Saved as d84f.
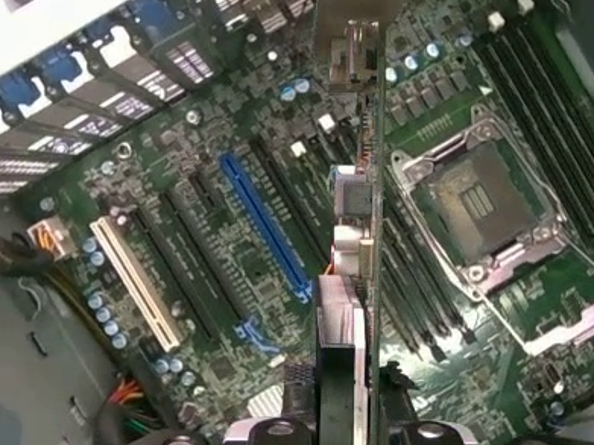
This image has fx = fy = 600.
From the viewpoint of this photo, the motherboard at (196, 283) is 36.0 centimeters away.
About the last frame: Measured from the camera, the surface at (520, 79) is 34.7 centimeters away.
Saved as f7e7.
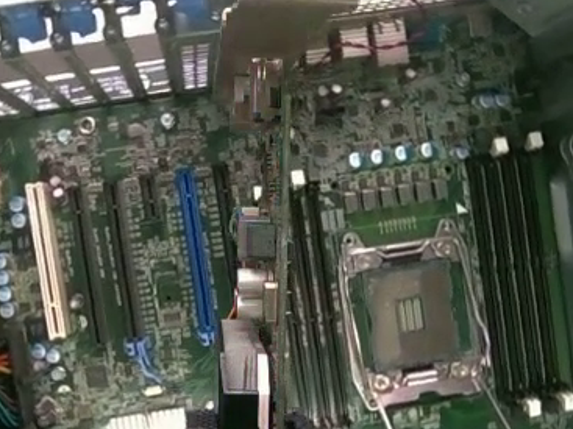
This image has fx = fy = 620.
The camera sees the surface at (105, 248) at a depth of 33.8 centimeters.
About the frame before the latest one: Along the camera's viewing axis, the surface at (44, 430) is 27.5 centimeters out.
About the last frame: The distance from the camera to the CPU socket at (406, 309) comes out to 35.9 centimeters.
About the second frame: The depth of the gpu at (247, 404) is 13.1 centimeters.
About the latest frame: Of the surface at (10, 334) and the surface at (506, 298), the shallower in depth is the surface at (10, 334).
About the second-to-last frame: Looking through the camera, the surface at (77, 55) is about 24.2 centimeters away.
